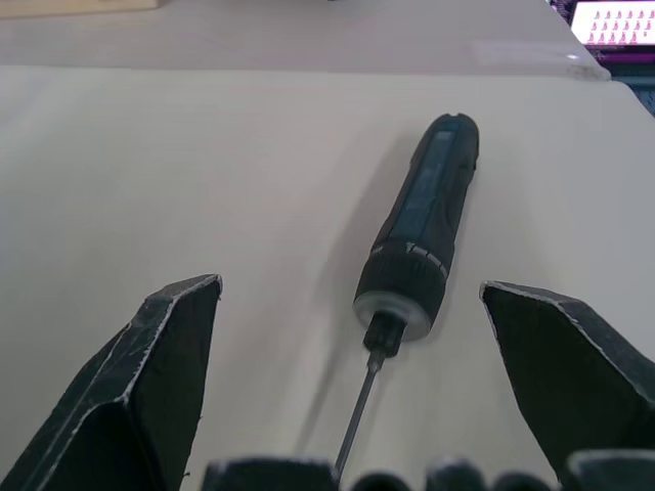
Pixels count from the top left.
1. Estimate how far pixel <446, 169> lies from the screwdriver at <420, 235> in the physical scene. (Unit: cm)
Roughly 5.7 cm in a straight line.
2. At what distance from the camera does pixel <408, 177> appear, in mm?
Pixel <408, 177> sits about 223 mm away.
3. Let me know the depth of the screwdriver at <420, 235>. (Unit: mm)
It's roughly 185 mm from the lens.
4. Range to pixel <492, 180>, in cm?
Roughly 26.2 cm from the viewpoint.
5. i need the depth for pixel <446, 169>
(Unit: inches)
It's 8.7 in away.
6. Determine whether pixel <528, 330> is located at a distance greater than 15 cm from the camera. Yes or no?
no
